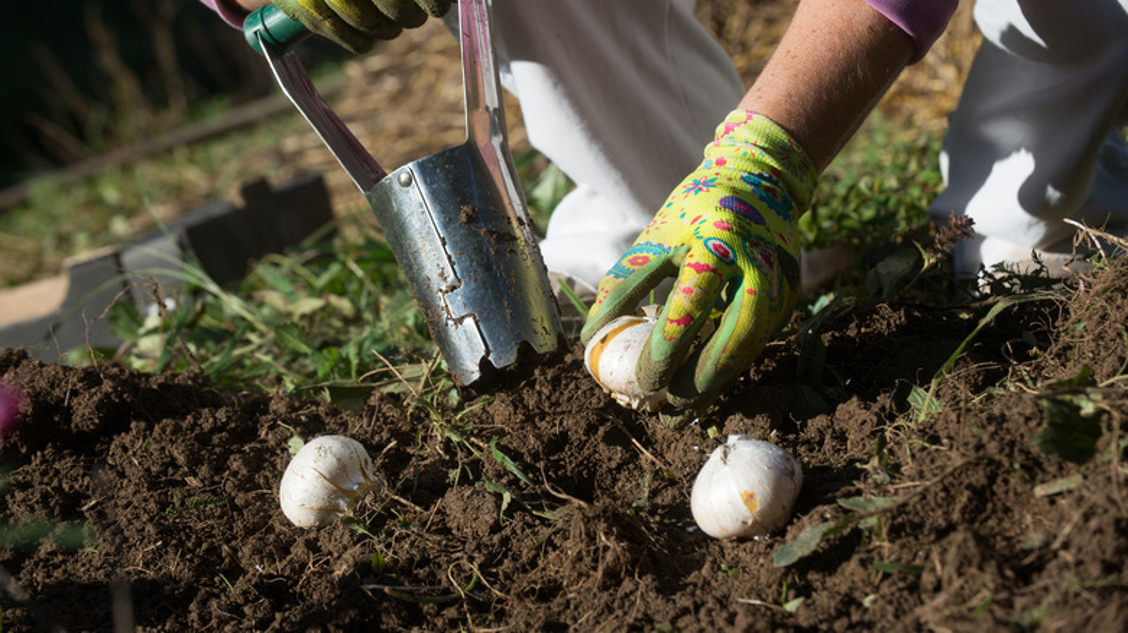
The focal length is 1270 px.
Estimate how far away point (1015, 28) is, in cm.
88.1
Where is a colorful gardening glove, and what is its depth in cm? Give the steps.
Pixel: (718, 260)
Endpoints: (660, 388), (775, 125)
Size in pixels = sqrt((775 - 660)^2 + (388 - 125)^2) = 287 px
Real size: about 16.5 cm
Depth = focal length * real size / size in pixels = 1270 * 16.5 / 287 = 73.0 cm
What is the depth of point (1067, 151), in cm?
88.6
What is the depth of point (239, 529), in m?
0.75
